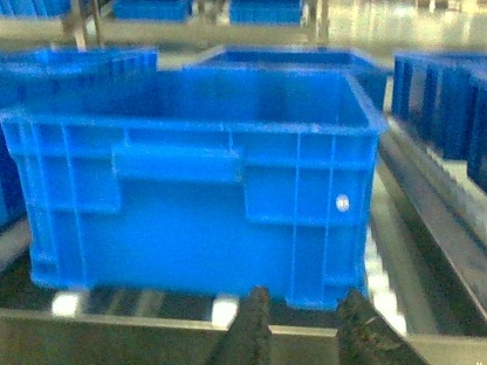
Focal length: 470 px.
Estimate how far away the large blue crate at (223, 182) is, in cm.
39.8
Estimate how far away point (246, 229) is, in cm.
39.6
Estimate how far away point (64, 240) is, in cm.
42.1
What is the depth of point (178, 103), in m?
0.79
